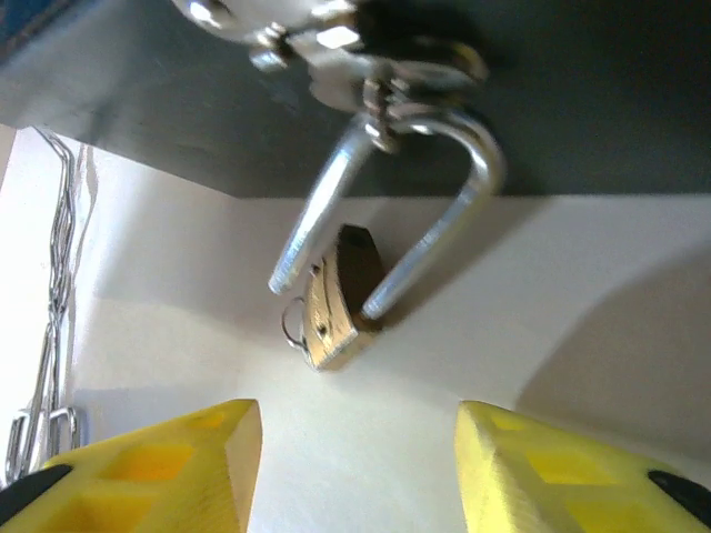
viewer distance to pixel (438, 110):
62 mm
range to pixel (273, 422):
137 mm
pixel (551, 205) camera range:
96 mm
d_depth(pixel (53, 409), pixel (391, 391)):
132 mm
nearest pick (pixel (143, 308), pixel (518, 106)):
pixel (518, 106)
